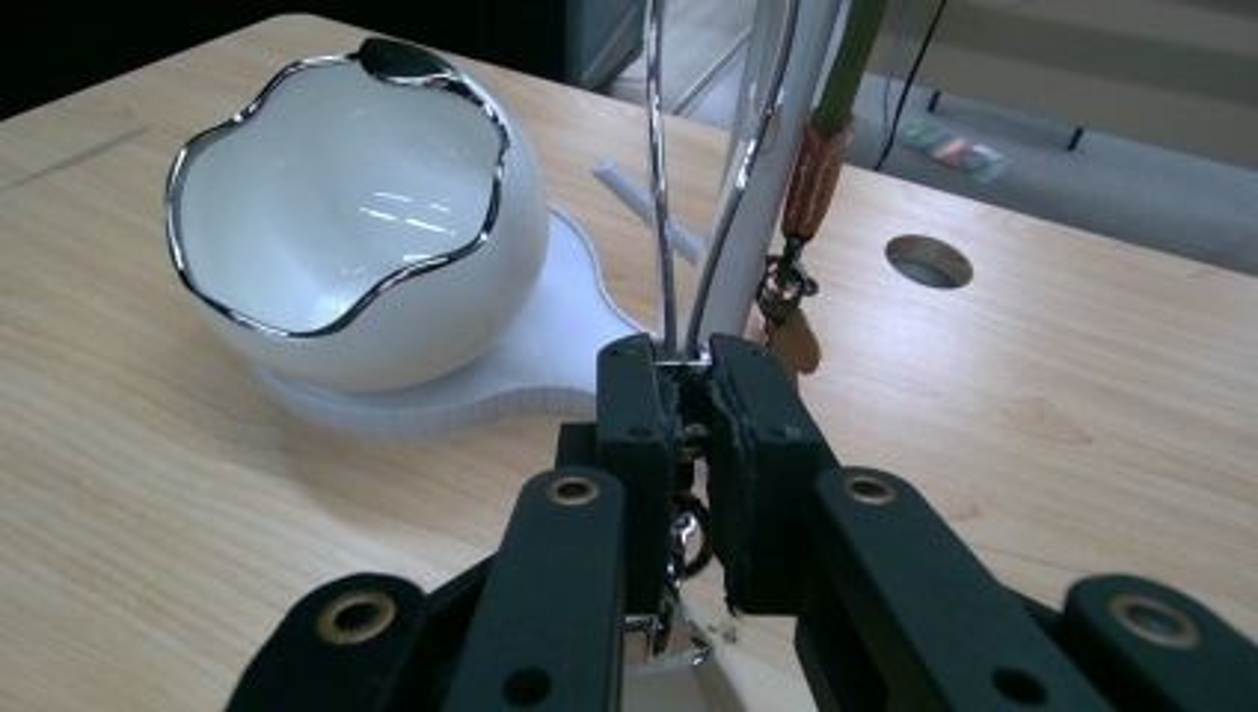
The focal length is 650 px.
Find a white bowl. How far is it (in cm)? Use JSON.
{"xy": [354, 200], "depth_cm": 27.8}
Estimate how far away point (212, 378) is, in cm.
27.3
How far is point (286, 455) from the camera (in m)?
0.250
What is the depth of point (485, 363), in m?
0.271
